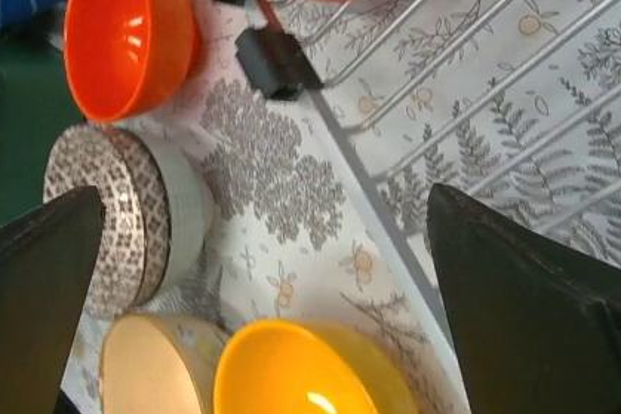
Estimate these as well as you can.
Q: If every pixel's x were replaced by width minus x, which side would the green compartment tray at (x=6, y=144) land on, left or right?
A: right
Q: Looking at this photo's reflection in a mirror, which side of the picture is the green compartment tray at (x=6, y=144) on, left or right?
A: right
